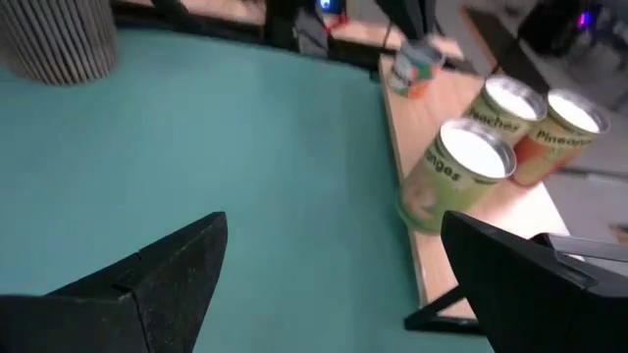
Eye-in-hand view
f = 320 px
The left/right gap between the gripper fingers and the can lid at (474, 143) measures 13 centimetres right.
The can lid at (474, 143) lies ahead of the gripper tips, along the gripper axis, by 17 centimetres.
